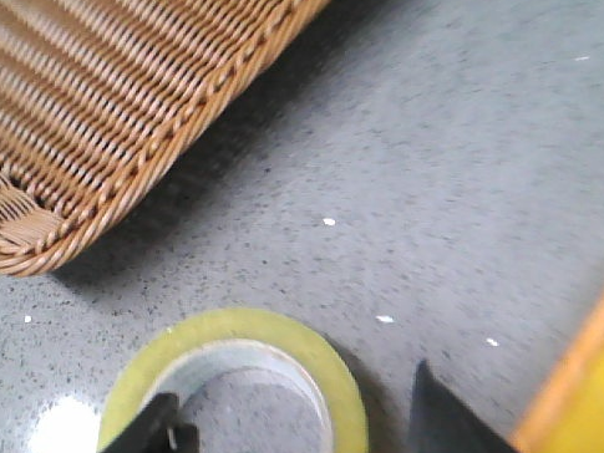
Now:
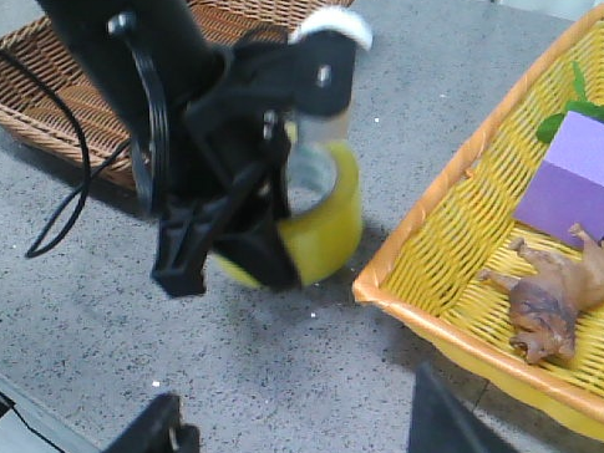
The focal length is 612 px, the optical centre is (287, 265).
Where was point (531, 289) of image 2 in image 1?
out of view
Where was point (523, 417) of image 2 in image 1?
out of view
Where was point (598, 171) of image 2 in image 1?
out of view
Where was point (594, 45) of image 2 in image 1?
out of view
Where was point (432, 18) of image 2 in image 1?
out of view
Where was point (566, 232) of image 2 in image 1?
out of view
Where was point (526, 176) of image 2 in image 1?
out of view
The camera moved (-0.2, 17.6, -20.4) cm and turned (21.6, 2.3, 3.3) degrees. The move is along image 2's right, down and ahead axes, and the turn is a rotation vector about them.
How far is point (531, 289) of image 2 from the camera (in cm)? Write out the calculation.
Same point in image 1: out of view, so can't triangulate
Depth by eye: about 37.1 cm
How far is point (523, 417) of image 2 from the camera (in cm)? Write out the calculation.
Same point in image 1: out of view, so can't triangulate
Depth by eye: about 36.1 cm
